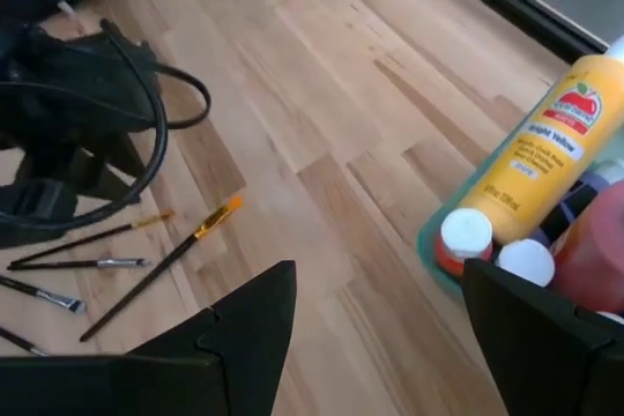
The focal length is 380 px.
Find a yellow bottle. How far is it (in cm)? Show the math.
Pixel: (595, 97)
Edge pixels: (535, 108), (593, 157)
Apparent span = √((593 − 535)² + (157 − 108)²) = 76 px
Actual span ≈ 4.8 cm
Distance = focal length × actual span ÷ apparent span = 380 × 4.8 ÷ 76 = 24.0 cm
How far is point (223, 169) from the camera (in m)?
0.375
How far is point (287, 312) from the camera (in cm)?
9.4
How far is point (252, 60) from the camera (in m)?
0.432
